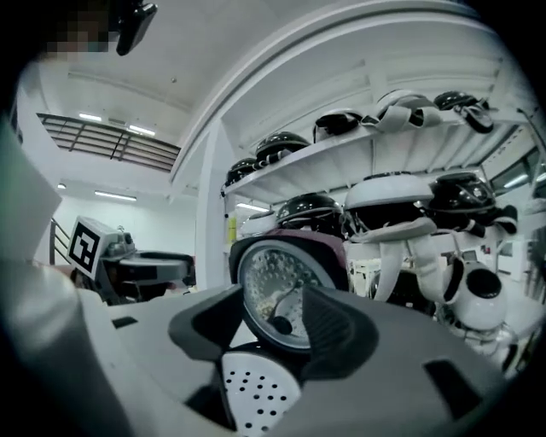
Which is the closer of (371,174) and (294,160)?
(294,160)

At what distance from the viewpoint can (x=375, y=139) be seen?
38.7 centimetres

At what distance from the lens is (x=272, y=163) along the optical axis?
62.4 centimetres

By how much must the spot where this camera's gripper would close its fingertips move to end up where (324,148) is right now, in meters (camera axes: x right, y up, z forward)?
(0.214, 0.343, 0.355)

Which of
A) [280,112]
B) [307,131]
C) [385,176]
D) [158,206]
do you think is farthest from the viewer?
[158,206]

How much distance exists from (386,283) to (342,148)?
0.53 m

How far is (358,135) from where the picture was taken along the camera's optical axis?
0.38 metres

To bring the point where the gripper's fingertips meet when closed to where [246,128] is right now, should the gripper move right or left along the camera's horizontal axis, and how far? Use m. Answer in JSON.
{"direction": "left", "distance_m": 0.343}

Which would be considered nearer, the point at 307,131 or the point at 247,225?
the point at 247,225

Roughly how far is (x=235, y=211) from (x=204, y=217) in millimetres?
227

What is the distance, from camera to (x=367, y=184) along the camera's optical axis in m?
0.35

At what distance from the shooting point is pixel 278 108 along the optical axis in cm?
119.8

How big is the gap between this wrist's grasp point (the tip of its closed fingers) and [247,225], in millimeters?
658

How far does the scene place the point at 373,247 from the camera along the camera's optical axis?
32.3cm

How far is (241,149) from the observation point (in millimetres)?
1867

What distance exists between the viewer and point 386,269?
10.54 inches

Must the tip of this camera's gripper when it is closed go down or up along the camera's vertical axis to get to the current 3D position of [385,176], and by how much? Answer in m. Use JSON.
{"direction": "up", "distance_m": 0.185}

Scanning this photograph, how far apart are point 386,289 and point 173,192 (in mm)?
3699

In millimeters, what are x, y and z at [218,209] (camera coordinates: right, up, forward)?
(-407, 77, 913)

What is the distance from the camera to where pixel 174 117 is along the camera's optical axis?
3.32 m

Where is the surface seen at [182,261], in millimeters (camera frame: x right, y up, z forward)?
(-130, -60, 157)

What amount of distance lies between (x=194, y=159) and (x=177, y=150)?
6.603 ft

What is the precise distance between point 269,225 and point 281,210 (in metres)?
0.13

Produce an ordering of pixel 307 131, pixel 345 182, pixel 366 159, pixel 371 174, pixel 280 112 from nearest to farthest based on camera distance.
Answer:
pixel 366 159 → pixel 371 174 → pixel 345 182 → pixel 280 112 → pixel 307 131

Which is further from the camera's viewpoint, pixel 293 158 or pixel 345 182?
pixel 345 182

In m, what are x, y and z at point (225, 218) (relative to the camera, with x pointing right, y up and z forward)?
(-0.351, 0.006, 0.910)

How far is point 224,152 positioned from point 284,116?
0.91 metres
